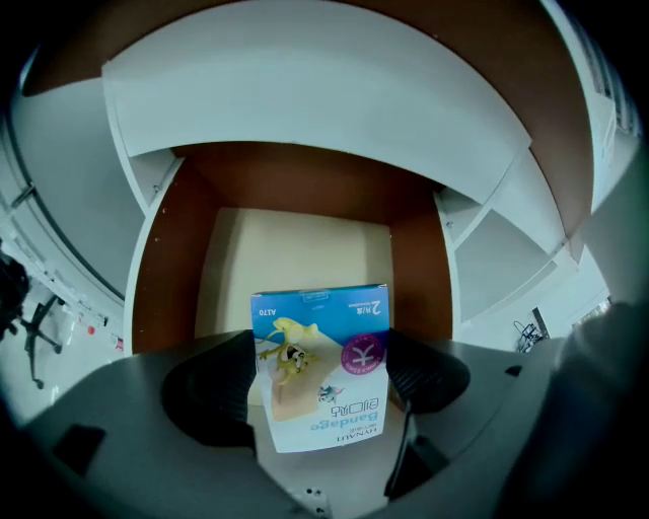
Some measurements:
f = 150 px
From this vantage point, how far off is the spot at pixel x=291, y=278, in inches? 8.9
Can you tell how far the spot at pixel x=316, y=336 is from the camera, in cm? 8.1
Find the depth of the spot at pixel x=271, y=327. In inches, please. 3.1
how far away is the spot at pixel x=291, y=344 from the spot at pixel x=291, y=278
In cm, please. 15.2
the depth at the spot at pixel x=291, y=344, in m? 0.079
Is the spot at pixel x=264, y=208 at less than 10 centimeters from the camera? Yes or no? no
